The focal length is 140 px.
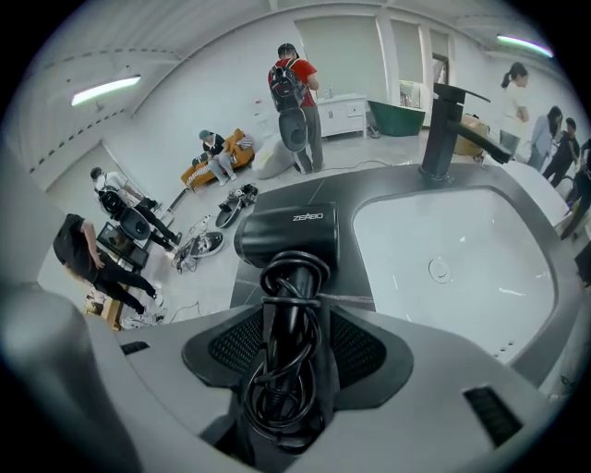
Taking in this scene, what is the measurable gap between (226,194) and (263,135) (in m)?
1.41

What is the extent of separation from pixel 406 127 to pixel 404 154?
920 millimetres

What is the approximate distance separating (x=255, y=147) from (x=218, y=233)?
7.653 feet

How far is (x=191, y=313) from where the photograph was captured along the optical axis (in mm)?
1076

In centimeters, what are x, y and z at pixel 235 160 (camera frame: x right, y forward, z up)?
(-117.6, 239.2, 153.5)

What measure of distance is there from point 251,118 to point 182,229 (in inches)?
100.91

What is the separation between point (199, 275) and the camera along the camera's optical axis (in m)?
1.31

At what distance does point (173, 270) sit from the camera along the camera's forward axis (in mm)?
1519

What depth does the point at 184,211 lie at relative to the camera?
101.28 inches

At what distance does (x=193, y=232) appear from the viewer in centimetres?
189.7

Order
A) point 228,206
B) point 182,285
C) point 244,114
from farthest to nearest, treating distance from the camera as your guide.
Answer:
point 244,114 → point 228,206 → point 182,285

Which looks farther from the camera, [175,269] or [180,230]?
[180,230]

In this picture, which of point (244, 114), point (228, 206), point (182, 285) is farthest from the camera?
point (244, 114)

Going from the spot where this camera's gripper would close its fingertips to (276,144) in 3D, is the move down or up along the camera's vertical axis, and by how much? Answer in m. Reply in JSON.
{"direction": "up", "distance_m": 1.414}

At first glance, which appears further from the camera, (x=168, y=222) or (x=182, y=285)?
(x=168, y=222)

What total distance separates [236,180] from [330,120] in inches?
80.16

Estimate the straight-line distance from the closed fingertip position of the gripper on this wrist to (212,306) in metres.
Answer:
1.32

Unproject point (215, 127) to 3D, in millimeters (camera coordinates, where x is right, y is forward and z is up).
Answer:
(-1748, 2295, 2430)

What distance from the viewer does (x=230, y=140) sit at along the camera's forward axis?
227.0 centimetres

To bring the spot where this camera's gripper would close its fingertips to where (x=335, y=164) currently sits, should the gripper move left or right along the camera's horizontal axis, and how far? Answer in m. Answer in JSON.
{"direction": "right", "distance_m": 0.565}

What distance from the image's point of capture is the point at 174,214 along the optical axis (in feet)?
8.90

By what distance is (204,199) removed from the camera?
249.5 centimetres

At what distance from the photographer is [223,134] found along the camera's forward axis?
2450 millimetres

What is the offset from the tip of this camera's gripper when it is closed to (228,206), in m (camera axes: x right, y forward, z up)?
(-0.888, 1.612, 0.482)

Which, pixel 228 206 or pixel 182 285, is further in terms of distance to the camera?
pixel 228 206

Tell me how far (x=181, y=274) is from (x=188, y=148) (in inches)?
124.06

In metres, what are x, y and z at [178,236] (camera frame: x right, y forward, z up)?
(-2.029, 1.993, 0.048)
